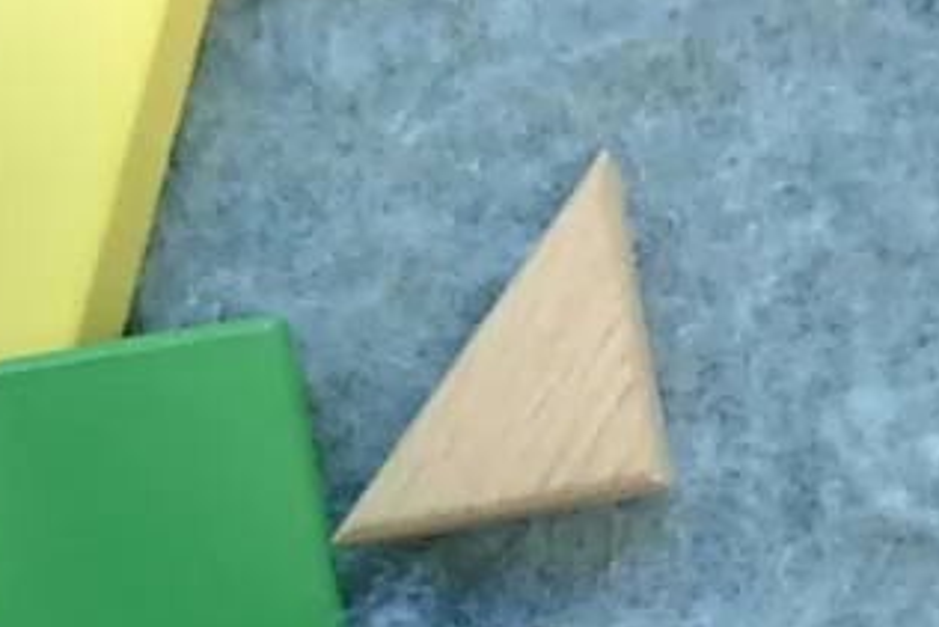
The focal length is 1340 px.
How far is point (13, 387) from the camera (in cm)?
13.3
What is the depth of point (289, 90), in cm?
15.0
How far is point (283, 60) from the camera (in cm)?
15.0
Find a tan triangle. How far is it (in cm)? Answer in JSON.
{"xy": [539, 420], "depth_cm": 13.3}
